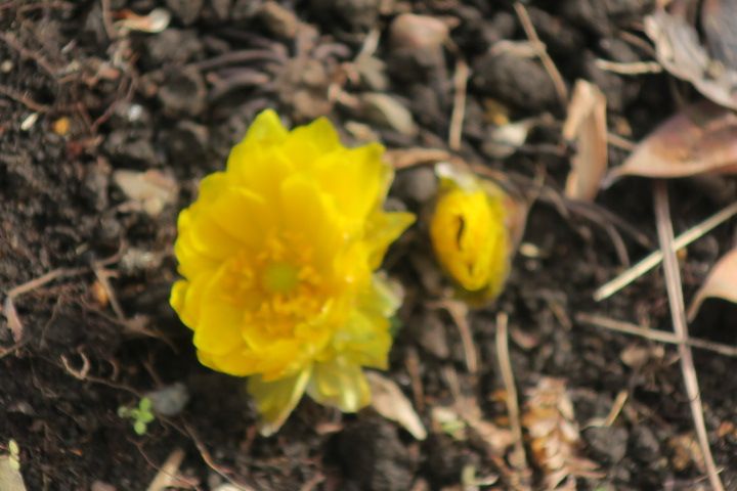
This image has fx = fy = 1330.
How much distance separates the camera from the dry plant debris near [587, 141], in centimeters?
Looks like 17.7 cm.
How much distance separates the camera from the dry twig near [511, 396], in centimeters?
Looks like 17.4 cm.
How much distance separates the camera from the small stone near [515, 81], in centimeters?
Looks like 17.8 cm.
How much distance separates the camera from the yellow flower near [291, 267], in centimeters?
Looks like 16.4 cm.
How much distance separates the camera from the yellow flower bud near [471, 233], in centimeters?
Looks like 16.4 cm.
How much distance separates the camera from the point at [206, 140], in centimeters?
Looks like 17.5 cm.
